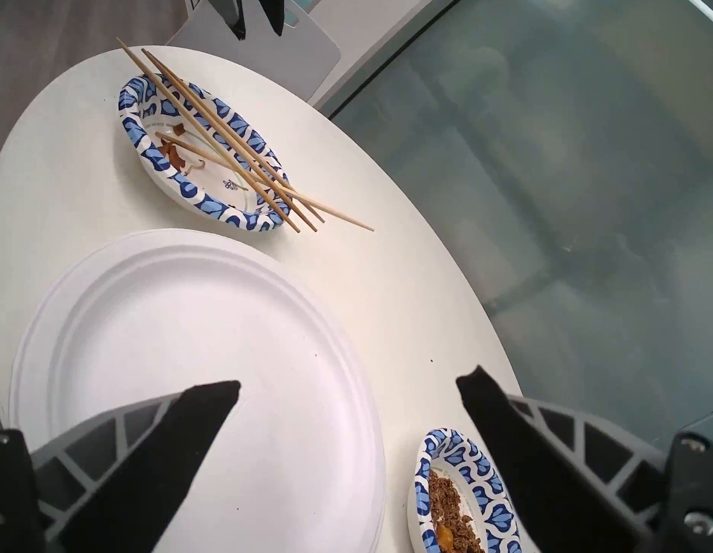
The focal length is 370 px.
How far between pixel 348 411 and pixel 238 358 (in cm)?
10.7

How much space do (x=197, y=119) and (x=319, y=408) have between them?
0.313 m

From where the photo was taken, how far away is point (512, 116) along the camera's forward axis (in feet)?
3.238

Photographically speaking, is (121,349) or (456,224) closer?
(121,349)

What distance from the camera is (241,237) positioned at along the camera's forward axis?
14.02 inches

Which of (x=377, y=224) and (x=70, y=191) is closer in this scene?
(x=70, y=191)

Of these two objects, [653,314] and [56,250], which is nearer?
[56,250]

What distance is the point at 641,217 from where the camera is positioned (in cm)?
77.6

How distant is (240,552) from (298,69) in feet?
4.063

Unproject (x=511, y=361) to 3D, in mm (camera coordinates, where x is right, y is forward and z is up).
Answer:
(390, 909, -210)

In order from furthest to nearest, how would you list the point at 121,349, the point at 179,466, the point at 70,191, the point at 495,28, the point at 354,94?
the point at 354,94 > the point at 495,28 > the point at 70,191 > the point at 121,349 > the point at 179,466

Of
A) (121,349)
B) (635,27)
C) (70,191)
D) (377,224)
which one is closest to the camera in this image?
(121,349)

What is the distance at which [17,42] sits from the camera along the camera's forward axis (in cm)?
112.6

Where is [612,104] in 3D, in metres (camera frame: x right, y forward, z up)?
(0.630, 0.834, 0.426)

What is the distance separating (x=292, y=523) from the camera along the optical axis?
0.216m

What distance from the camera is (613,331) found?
2.559 ft

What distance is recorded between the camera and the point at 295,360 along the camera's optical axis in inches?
11.82

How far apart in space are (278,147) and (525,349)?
0.739 m

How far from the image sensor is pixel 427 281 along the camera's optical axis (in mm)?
691

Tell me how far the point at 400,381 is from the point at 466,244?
67.6 cm

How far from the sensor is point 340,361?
32.9 cm

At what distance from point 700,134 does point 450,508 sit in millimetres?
953

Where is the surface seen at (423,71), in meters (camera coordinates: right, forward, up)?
(0.221, 1.177, 0.671)
